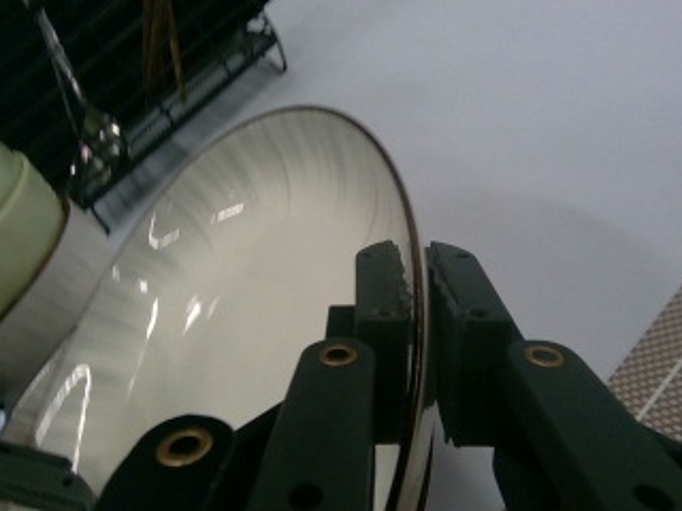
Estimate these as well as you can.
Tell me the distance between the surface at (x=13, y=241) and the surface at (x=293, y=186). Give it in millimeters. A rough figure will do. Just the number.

124

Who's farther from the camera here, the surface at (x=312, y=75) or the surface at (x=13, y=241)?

surface at (x=312, y=75)

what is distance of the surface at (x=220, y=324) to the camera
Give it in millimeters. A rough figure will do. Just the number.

213

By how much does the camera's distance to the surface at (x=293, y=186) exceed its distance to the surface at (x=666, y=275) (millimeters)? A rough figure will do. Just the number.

49

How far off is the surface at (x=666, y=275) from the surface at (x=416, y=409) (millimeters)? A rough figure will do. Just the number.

116

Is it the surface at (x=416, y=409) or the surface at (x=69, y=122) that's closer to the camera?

surface at (x=416, y=409)

